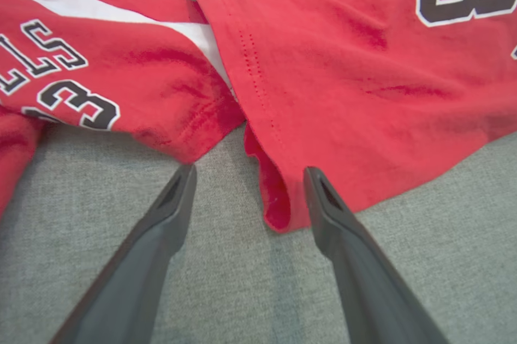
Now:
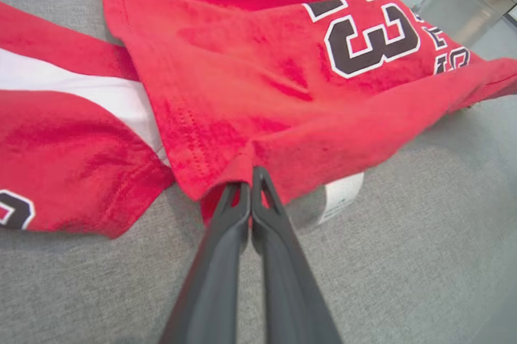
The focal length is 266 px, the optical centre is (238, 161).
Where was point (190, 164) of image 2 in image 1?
[263, 99]
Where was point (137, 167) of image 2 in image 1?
[211, 101]
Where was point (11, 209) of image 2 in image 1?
[100, 109]
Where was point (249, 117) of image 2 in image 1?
[327, 58]
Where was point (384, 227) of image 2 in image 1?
[476, 203]
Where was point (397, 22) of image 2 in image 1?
out of view
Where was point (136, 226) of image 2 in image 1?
[205, 158]
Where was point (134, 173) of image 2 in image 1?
[207, 107]
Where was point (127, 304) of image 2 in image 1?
[192, 227]
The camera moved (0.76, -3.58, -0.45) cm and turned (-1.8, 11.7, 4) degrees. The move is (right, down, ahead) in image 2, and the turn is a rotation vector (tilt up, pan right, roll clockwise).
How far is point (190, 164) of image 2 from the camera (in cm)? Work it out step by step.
Same point in image 1: (263, 99)
Lens distortion: small
Without the rotation = (263, 99) rotated by (1.8, -11.7, -4) degrees = (204, 90)
Disparity in y = 90 − 164 = -74 px
Pixels from centre = 90 − 161 = -71 px
Depth = (focal length × move down − pixels from centre × move ahead) / disparity = (266 × (-3.58) − (-71) × (-0.45)) / (-74) = (-952.28 − 31.95) / (-74) = -984.23 / (-74) = 13.3 cm
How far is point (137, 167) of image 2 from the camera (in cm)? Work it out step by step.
Same point in image 1: (211, 101)
Lens distortion: small
Without the rotation = (211, 101) rotated by (1.8, -11.7, -4) degrees = (149, 93)
Disparity in y = 93 − 167 = -74 px
Pixels from centre = 93 − 161 = -68 px
Depth = (focal length × move down − pixels from centre × move ahead) / disparity = (266 × (-3.58) − (-68) × (-0.45)) / (-74) = (-952.28 − 30.6) / (-74) = -982.88 / (-74) = 13.3 cm
